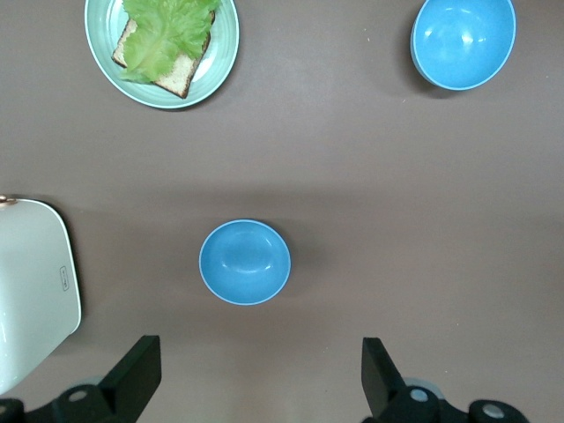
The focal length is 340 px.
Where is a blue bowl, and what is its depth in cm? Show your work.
Location: (245, 264)
Endpoints: (199, 262), (290, 262)
Span in pixels = 290 - 199 = 91 px
Real span ~ 13.4 cm
Depth = focal length * real span / span in pixels = 340 * 13.4 / 91 = 50.1 cm
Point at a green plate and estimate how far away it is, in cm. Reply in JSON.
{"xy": [104, 15], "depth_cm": 44.6}
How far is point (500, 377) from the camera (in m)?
0.629
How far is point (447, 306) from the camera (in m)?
0.587
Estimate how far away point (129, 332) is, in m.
0.580
